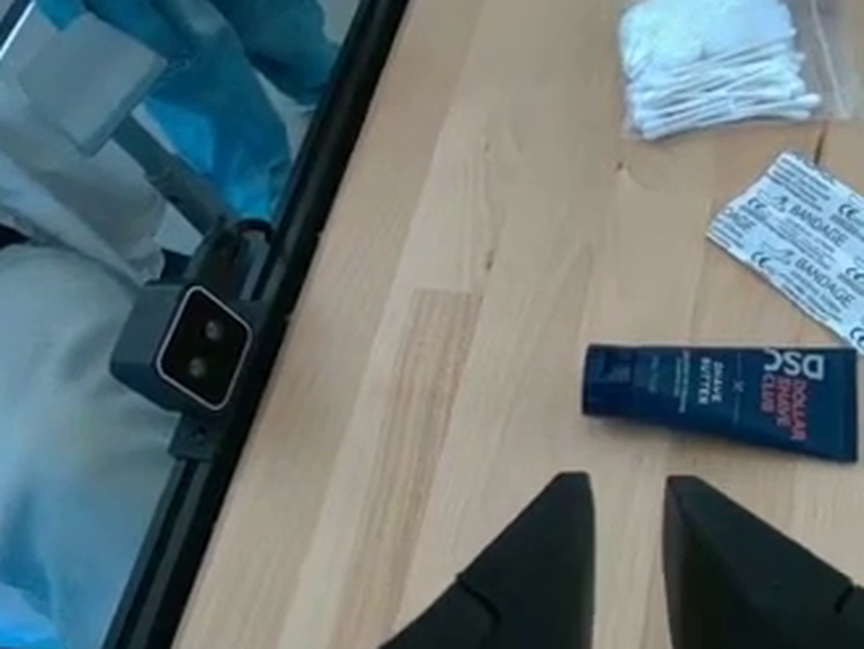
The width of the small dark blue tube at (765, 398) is 3 centimeters.
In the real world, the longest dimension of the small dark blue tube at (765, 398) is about 10 centimeters.
